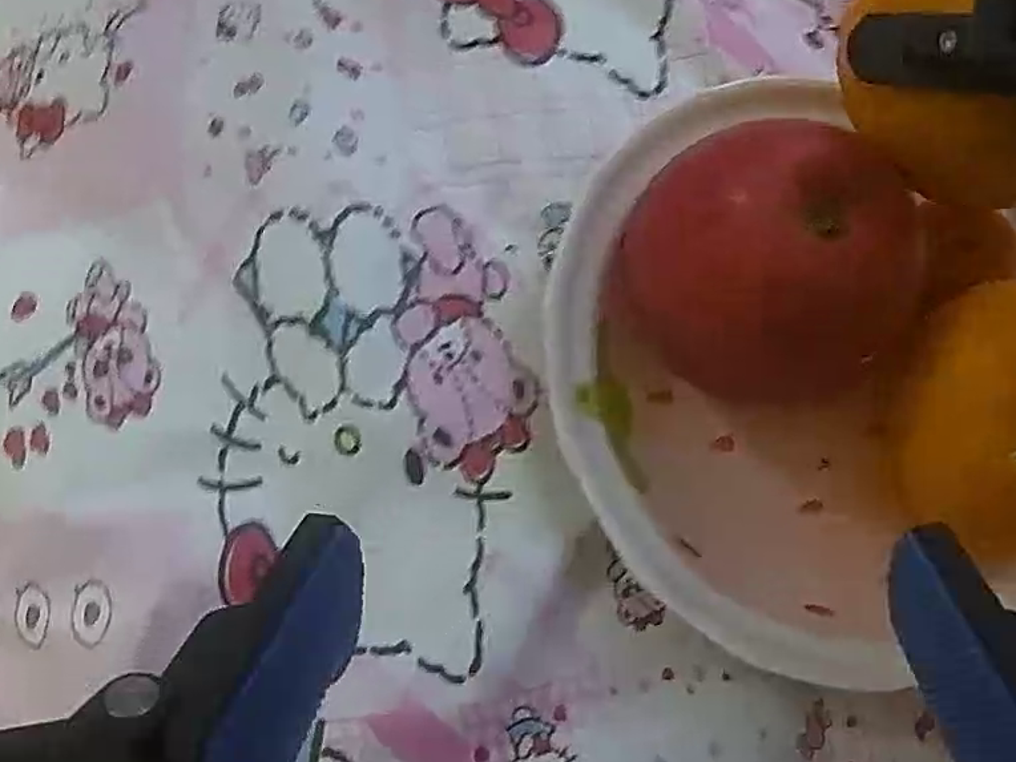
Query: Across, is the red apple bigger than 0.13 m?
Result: No.
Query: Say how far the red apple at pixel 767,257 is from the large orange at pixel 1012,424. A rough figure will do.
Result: Roughly 0.08 m in a straight line.
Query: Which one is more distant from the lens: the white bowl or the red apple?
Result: It's the white bowl.
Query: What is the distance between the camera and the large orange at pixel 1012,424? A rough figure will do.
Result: The camera is 0.20 m from the large orange at pixel 1012,424.
